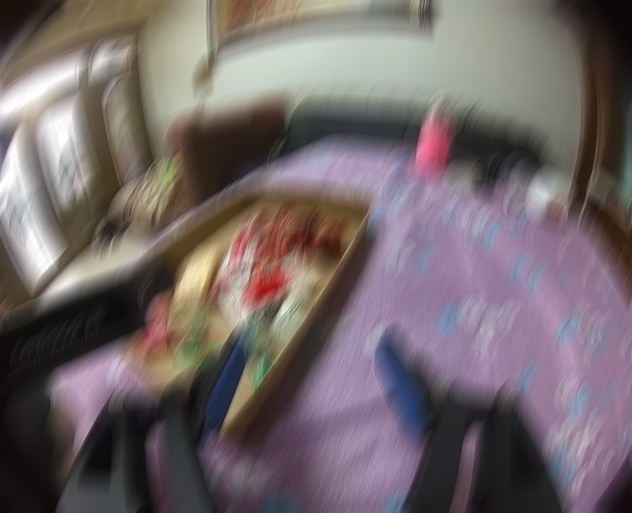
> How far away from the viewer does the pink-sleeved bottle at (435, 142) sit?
Roughly 461 millimeters.
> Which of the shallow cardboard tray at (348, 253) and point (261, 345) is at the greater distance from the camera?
That would be the shallow cardboard tray at (348, 253).
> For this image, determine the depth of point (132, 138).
Depth: 2039 millimeters.
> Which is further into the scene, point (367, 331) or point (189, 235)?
That's point (189, 235).
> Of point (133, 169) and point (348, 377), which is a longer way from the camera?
That would be point (133, 169).
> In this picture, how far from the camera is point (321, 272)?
The depth is 255 millimeters.
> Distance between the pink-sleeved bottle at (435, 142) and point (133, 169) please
roughly 3282 millimeters
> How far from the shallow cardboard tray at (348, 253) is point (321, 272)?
Around 42 millimeters, point to point.
